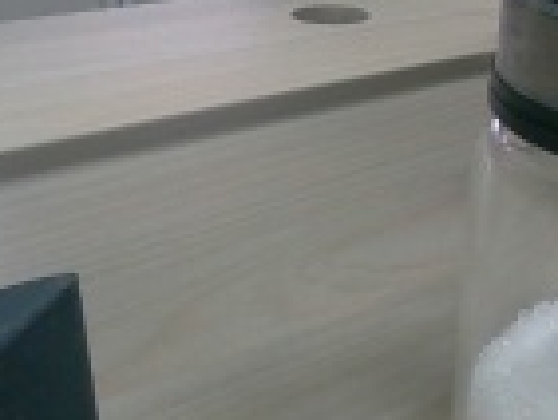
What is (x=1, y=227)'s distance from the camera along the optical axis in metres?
0.271

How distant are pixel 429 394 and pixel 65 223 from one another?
13.3 cm

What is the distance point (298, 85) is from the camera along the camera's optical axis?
1.301 ft

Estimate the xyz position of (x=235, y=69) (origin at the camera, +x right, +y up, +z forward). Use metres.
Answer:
(-0.019, 0.066, 0.418)

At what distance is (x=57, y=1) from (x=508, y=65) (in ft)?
5.602

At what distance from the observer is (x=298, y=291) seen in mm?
232

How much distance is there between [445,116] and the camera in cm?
35.6

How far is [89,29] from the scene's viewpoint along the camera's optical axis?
48.5cm

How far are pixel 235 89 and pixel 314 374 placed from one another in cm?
21.3

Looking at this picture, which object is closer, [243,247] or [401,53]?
[243,247]

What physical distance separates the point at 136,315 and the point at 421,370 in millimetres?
74

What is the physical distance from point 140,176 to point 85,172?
0.020 meters

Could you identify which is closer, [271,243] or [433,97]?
[271,243]

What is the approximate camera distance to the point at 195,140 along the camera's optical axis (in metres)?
0.334

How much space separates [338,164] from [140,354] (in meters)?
0.127

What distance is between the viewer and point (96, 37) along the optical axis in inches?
18.66

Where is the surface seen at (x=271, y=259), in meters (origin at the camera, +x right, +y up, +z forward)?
(-0.001, -0.014, 0.249)

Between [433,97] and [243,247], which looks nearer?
[243,247]

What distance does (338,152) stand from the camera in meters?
0.322

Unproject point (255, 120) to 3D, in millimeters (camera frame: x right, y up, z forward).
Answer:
(-8, 36, 355)

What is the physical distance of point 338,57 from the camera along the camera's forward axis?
1.434ft
